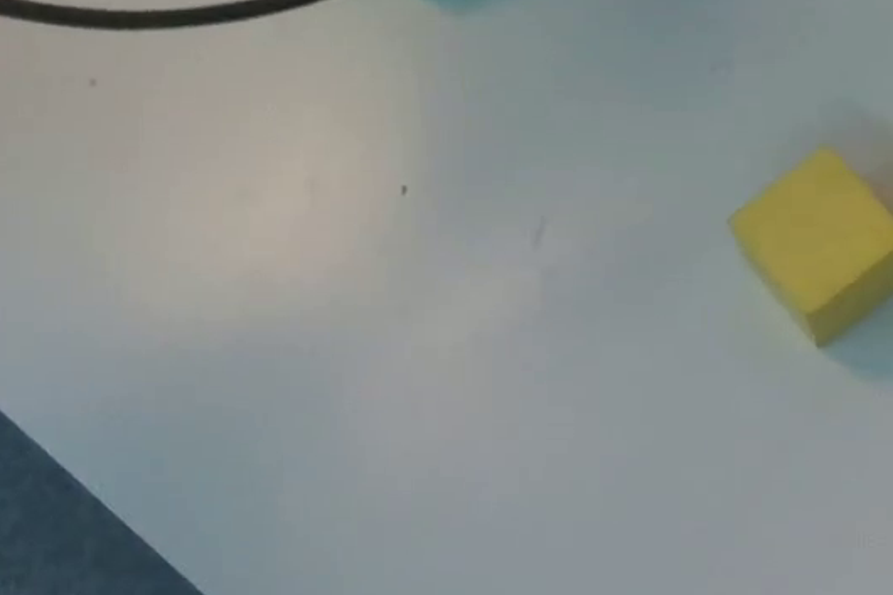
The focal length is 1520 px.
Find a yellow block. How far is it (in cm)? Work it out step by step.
Location: (824, 243)
Endpoints: (775, 184), (876, 306)
Size in the image = sqrt((876 - 775)^2 + (306 - 184)^2) = 158 px
Actual size: about 4.3 cm
Distance from the camera = focal length * actual size / size in the image = 1520 * 4.3 / 158 = 41.4 cm
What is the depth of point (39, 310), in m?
0.472
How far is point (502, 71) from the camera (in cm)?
47.5
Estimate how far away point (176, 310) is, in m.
0.463
